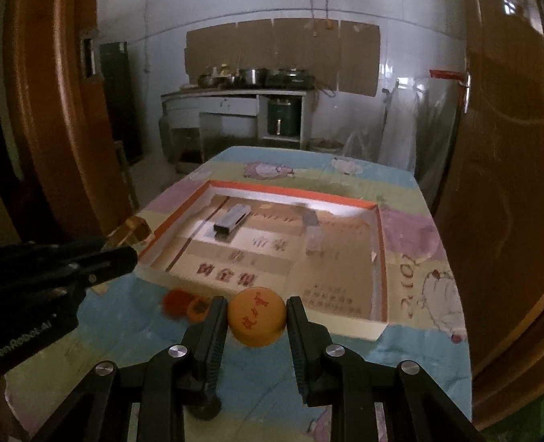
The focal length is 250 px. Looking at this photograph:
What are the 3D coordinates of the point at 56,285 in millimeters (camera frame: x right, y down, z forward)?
(-98, 27, 78)

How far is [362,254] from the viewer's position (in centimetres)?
31.8

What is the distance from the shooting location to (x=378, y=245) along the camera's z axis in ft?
1.036

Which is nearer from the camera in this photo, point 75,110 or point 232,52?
point 75,110

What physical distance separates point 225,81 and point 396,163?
132.1 cm

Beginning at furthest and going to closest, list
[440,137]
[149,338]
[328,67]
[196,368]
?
[328,67], [440,137], [149,338], [196,368]

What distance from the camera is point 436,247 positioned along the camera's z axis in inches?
13.39

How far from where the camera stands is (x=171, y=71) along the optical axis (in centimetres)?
212.4

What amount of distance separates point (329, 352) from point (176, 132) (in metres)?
2.251

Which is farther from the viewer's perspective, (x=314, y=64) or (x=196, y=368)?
(x=314, y=64)

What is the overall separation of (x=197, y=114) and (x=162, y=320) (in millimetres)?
1896

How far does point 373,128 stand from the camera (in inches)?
73.56

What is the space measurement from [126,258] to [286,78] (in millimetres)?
1688

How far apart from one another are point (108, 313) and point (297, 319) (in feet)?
0.822

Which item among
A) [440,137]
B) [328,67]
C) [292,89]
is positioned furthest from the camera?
[328,67]

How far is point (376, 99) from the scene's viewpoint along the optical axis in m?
1.747

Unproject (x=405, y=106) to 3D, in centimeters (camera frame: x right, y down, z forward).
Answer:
(75.1, -65.2, 114.8)

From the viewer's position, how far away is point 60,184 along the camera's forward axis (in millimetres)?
260

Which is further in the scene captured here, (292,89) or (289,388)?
(292,89)

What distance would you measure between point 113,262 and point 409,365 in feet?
0.506

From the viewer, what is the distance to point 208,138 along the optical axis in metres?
1.982

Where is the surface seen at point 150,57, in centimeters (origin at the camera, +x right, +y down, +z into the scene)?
(-129.8, -184.7, 207.2)

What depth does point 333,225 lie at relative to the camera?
1.223 feet
